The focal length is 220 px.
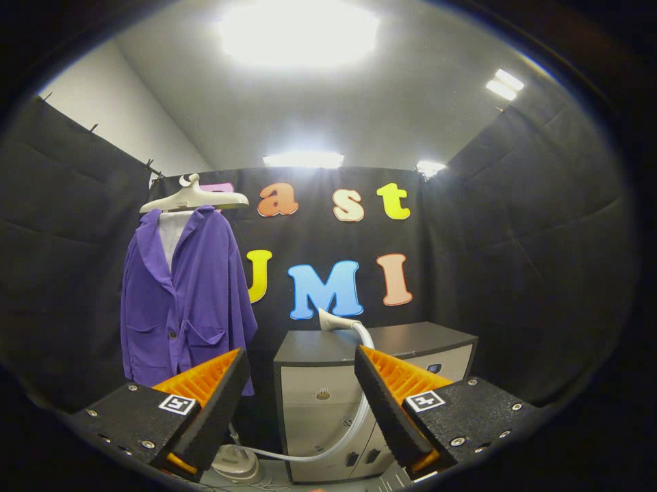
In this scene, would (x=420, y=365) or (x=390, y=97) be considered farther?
(x=390, y=97)

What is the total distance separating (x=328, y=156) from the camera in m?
2.960

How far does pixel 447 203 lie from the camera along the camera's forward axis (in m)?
1.040

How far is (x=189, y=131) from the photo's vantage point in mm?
2075

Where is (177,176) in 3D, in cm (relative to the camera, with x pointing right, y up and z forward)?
(-97.0, 54.5, 116.6)

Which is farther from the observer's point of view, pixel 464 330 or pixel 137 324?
pixel 464 330

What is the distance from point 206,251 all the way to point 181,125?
8.724 feet

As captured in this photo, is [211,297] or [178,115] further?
[178,115]

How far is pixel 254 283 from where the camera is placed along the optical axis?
102.7 centimetres

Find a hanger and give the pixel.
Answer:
[195,199]

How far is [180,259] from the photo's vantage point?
1.588ft

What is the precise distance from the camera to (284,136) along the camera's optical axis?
101.08 inches

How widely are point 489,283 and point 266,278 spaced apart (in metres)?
1.020

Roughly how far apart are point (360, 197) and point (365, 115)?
176.2 centimetres

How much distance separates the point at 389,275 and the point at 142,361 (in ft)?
3.541

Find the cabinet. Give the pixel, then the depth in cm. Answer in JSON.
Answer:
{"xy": [334, 397], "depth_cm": 40.6}

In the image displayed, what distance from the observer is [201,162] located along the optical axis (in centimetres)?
269.0

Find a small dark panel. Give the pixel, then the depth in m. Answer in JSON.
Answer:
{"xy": [435, 368], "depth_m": 0.418}

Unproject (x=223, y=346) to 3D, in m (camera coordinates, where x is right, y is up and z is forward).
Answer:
(-0.234, -0.264, 0.424)

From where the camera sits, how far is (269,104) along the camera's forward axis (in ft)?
6.347
